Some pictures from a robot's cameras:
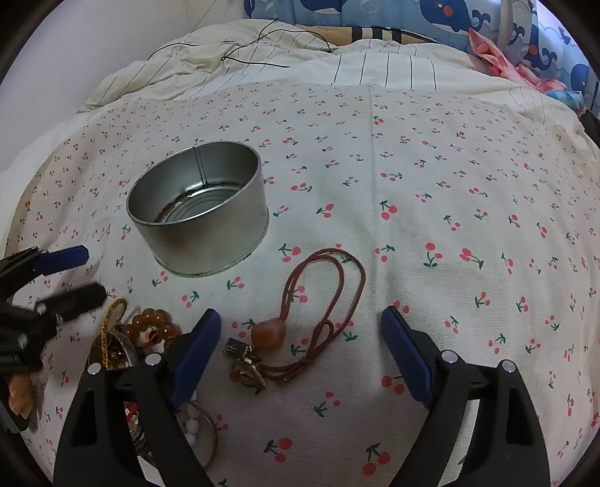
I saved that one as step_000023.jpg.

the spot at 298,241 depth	14.8 centimeters.
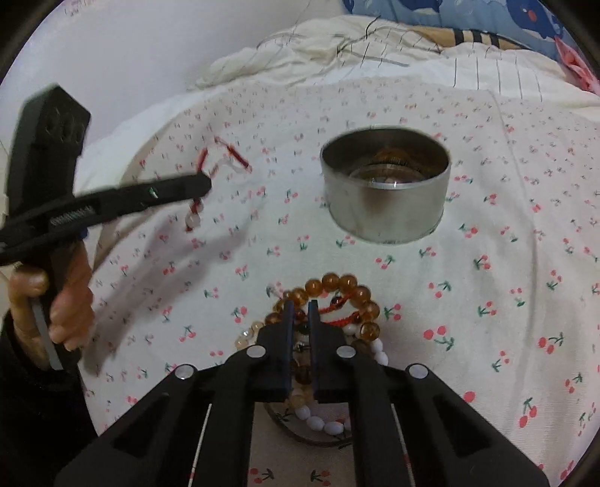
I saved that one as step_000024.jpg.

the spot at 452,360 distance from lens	9.1 centimeters.
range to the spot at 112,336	16.0 centimeters.
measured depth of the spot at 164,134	33.0 centimeters.
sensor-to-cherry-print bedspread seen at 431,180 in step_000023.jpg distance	16.2 centimeters.
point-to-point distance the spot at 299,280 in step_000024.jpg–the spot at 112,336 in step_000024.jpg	19.8 centimeters.
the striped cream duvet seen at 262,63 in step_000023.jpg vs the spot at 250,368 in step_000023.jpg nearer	The spot at 250,368 in step_000023.jpg.
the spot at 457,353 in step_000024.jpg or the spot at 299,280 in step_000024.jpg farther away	The spot at 299,280 in step_000024.jpg.
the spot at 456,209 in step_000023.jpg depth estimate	13.9 centimeters.
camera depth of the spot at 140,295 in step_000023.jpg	13.4 centimeters.
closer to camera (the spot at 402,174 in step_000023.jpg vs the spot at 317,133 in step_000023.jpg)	The spot at 402,174 in step_000023.jpg.
